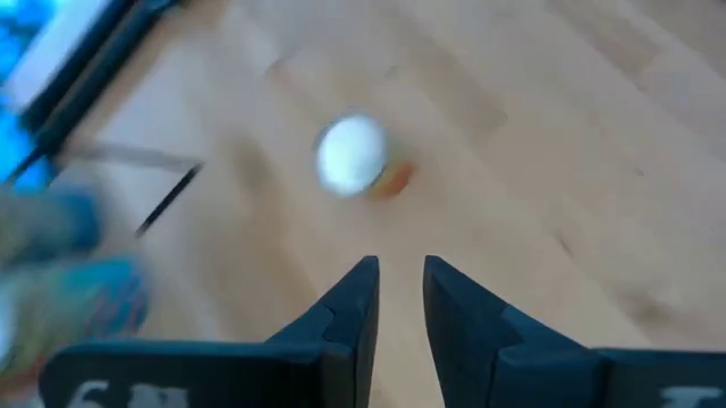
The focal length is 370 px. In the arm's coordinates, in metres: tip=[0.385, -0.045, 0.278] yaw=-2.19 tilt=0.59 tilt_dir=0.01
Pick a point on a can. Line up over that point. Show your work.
Can: at (366, 169)
Spot straight below the gripper: (480, 257)
Error right in the picture: about -0.077 m
Error up in the picture: about 0.073 m
Picture right, in the arm's axes = (cos(yaw), sin(yaw)) = (cos(-2.19), sin(-2.19)) = (-0.580, -0.814)
Picture up, in the arm's axes = (-sin(yaw), cos(yaw)) = (0.814, -0.580)
Move = error right * picture right + error up * picture up = -0.077 * (-0.580, -0.814) + 0.073 * (0.814, -0.580) = (0.104, 0.020) m
New position = tip + move = (0.385, -0.045) + (0.104, 0.020) = (0.489, -0.025) m
Distance to move = sqrt(0.104^2 + 0.020^2) = 0.106 m
Lined up already (within 0.02 m)? 0.106 >= 0.02, so no
